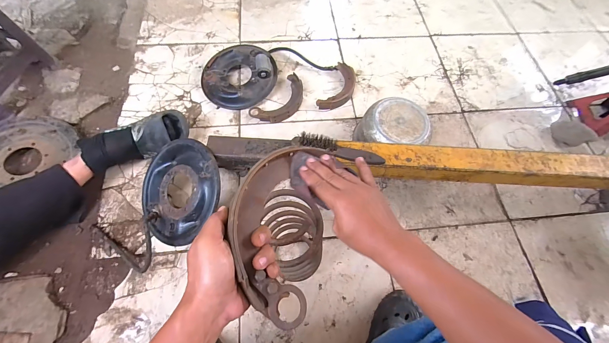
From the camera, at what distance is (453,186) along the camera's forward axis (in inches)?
33.10

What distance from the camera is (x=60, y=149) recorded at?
0.81 m

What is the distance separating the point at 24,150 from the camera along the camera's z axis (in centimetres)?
80.1

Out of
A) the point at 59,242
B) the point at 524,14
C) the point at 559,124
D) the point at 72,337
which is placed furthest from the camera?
the point at 524,14

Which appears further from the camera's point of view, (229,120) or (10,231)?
(229,120)

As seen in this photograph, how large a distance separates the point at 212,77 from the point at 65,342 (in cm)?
82.9

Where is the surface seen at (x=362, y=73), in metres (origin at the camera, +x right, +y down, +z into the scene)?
(0.223, -0.375, 1.007)

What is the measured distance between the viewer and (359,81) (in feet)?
3.26

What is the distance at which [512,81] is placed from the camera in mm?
1032

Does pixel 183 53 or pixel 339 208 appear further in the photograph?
pixel 183 53

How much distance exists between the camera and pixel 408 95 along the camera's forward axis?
979 millimetres

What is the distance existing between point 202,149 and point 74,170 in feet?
1.15

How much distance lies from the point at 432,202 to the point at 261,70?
2.289 ft

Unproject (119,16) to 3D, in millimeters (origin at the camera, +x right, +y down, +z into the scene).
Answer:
(-757, -634, 1077)

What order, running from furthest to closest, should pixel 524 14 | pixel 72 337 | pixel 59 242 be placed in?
pixel 524 14
pixel 59 242
pixel 72 337

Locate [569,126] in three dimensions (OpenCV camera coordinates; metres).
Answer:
(0.876, -0.148, 0.869)

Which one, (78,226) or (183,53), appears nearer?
(78,226)

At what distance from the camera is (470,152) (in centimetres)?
69.2

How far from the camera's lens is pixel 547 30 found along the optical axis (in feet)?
3.68

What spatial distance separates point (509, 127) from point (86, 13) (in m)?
1.70

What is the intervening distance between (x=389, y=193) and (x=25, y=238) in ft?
3.19

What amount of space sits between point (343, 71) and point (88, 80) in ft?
2.98

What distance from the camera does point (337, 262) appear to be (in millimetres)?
724
